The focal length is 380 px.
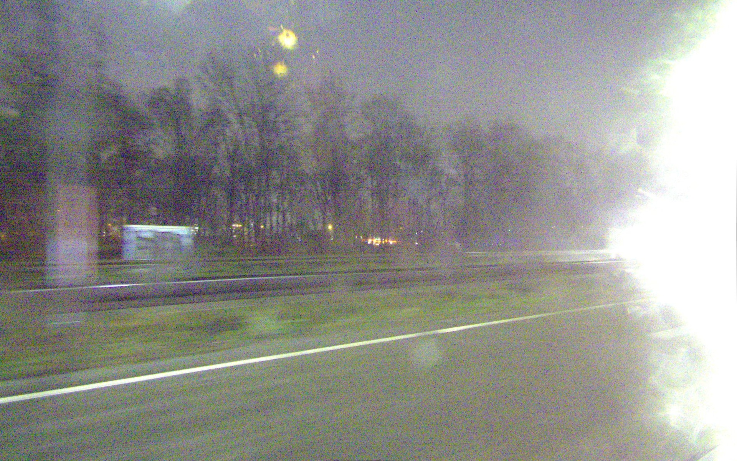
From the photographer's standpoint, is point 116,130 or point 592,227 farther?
point 592,227

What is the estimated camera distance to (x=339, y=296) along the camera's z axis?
6.58 m

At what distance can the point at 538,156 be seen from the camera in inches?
1237

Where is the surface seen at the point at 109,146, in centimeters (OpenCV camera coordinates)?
(-1283, -408, 1851)

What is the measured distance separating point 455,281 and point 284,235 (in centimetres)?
1412

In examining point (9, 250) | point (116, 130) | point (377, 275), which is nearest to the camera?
point (377, 275)

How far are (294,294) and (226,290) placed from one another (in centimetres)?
134

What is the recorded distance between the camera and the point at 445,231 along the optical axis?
92.0 ft

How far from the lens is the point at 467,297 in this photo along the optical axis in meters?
7.88

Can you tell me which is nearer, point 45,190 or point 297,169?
point 45,190

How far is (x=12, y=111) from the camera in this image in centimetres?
1364

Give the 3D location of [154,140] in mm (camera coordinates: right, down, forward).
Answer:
(-15857, -6486, 27648)

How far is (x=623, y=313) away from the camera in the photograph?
22.9 feet

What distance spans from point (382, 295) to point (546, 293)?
3969 millimetres

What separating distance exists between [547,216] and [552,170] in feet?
12.6

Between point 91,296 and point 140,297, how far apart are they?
56cm

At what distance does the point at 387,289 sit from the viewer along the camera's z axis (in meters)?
7.86

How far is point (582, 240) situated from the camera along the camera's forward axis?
1369 inches

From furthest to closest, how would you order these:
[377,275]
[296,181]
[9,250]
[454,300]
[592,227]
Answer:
1. [592,227]
2. [296,181]
3. [9,250]
4. [454,300]
5. [377,275]

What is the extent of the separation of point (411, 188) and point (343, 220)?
112ft

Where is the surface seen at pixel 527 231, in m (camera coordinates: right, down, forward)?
(12.69, -0.13, 30.62)

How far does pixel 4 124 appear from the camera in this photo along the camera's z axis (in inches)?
564
